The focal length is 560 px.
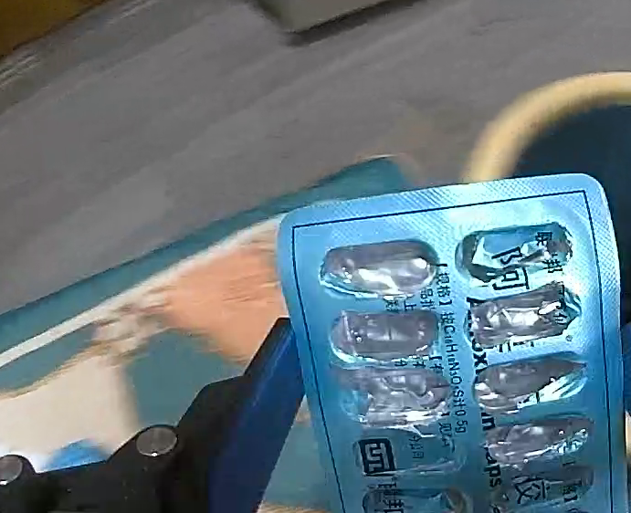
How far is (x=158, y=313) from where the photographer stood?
0.957ft

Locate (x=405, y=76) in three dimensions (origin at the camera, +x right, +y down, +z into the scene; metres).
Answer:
(0.118, -0.245, 0.731)

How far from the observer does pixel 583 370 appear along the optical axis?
3.86 inches

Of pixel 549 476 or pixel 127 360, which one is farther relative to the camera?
pixel 127 360

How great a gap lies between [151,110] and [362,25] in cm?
34.3

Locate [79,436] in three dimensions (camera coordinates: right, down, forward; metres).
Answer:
(-0.125, 0.092, 0.262)

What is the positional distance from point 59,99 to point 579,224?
2.834ft

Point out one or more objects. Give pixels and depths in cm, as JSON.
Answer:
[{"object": "emptied blue blister pack", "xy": [461, 398], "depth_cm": 10.3}]

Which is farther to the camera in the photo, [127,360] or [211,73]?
[211,73]

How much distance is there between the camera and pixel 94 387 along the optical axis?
275mm

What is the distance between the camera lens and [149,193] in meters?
0.665

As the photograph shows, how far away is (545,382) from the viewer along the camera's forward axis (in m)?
0.100

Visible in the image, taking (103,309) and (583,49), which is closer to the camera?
(103,309)

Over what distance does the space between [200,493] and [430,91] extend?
703mm

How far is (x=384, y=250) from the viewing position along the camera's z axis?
107 mm

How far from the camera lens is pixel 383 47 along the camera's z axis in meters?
0.772

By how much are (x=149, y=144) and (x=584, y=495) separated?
0.698 meters

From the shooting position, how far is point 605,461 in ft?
0.322
